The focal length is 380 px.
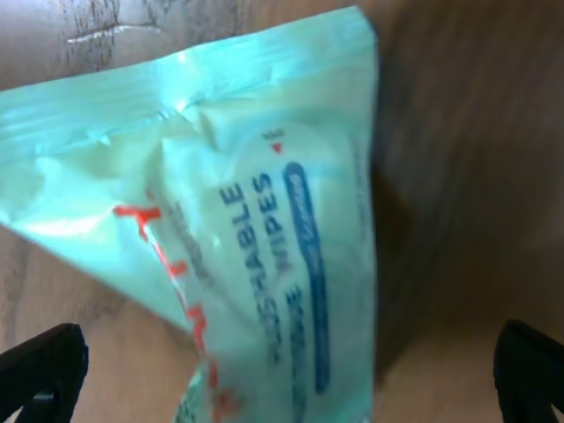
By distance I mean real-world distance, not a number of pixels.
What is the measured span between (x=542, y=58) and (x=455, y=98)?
0.071 ft

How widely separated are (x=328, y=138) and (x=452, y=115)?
0.153 ft

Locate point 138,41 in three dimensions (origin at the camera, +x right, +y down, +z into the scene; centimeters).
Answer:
(-3.4, -4.1, 8.9)

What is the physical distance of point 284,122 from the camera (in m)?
0.069

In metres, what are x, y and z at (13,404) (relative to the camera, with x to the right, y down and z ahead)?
(-0.051, 0.037, 0.069)

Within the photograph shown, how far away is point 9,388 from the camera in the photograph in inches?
2.69

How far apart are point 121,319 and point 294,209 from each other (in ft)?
0.295

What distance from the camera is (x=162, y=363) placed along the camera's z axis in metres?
0.136

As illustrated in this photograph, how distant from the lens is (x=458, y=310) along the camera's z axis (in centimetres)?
13.0

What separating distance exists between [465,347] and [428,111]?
3.47 inches

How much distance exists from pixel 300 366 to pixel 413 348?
0.263ft

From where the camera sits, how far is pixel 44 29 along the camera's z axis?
8.7 cm

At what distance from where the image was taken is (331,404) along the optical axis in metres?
0.085

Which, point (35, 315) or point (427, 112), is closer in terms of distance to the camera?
point (427, 112)

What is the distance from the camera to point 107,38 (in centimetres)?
8.9

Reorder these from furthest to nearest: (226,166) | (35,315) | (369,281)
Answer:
(35,315), (369,281), (226,166)

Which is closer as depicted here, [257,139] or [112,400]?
[257,139]

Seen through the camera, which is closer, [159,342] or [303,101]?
[303,101]

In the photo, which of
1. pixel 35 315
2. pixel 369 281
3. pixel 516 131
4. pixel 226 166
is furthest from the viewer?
pixel 35 315

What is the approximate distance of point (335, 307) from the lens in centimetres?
7.5

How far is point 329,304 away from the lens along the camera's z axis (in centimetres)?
7.4

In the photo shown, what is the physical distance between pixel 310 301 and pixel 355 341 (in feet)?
0.068

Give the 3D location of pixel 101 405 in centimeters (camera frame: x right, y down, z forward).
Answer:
(-7.1, 7.6, 14.5)
